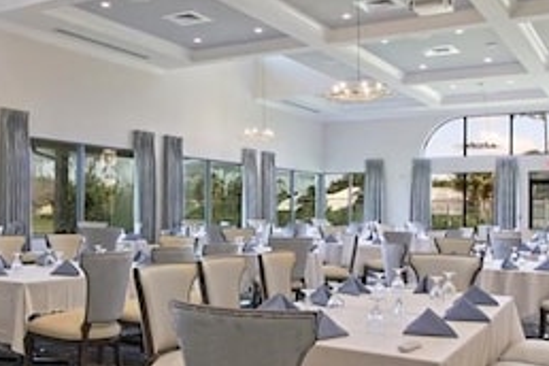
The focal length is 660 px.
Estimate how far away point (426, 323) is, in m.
2.975
